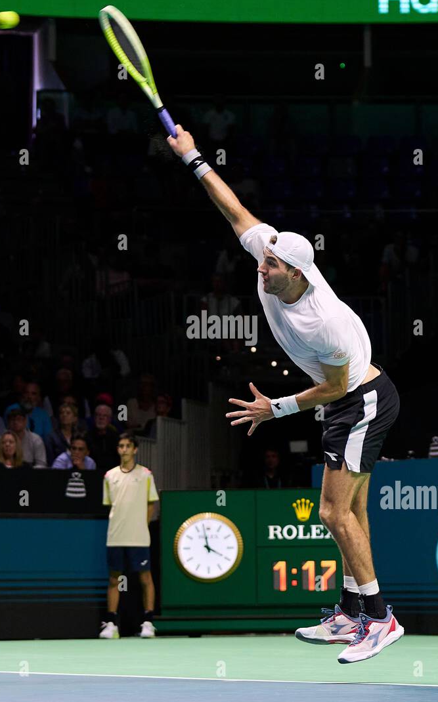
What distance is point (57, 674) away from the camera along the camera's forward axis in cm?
860

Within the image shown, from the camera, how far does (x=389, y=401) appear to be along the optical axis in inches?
305

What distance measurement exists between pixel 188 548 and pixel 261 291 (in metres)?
7.76

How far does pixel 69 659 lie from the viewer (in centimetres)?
1041

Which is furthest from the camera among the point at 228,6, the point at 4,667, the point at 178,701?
the point at 228,6

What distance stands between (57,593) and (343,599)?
7083mm

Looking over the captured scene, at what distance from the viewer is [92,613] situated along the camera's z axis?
1446cm

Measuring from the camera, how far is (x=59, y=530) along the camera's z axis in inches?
567

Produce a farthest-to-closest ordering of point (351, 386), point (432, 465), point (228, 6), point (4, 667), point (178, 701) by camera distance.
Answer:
point (228, 6) → point (432, 465) → point (4, 667) → point (351, 386) → point (178, 701)

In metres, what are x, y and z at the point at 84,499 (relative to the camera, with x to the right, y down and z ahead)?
(-1.56, 1.72, 14.67)

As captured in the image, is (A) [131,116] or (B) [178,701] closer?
(B) [178,701]

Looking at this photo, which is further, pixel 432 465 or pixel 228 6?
pixel 228 6

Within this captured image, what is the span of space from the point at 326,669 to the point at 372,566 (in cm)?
164

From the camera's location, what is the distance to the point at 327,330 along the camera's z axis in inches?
278

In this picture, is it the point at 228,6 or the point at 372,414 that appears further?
the point at 228,6

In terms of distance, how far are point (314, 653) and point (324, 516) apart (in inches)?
153

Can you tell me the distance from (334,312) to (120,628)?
8.45m

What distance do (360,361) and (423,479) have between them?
22.3 ft

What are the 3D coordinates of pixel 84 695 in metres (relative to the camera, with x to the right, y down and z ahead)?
(-0.73, 1.86, 6.82)

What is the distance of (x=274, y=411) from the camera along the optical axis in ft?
23.8

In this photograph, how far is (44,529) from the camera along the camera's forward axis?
14.3 metres

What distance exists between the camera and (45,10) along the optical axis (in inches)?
912

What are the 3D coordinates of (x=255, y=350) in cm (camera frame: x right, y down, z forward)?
(56, -1, 1956)
